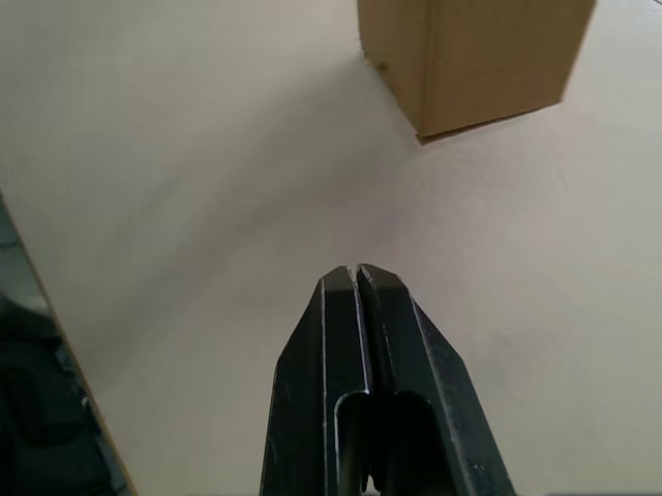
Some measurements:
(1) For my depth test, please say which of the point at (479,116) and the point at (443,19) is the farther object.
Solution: the point at (479,116)
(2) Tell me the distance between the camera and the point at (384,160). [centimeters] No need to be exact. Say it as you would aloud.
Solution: twenty centimetres
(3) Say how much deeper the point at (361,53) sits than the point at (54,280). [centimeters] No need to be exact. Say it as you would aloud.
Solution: three centimetres
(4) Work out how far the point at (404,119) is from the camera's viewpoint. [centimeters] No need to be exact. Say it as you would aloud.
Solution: twenty-one centimetres
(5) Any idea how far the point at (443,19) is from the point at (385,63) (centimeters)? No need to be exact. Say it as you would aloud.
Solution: seven centimetres
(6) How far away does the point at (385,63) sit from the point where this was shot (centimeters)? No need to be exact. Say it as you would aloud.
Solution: twenty-one centimetres
